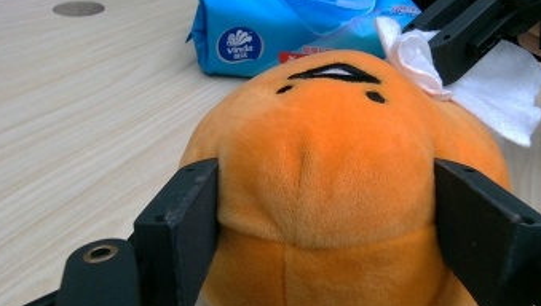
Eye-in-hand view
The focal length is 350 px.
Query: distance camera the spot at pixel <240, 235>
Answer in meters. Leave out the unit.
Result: 0.086
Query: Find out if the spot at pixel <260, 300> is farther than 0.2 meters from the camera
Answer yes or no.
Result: no
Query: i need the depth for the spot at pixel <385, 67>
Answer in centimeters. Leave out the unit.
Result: 11.5
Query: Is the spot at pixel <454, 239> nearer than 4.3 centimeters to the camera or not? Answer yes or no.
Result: no
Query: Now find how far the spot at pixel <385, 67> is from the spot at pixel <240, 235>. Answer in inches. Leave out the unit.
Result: 2.9
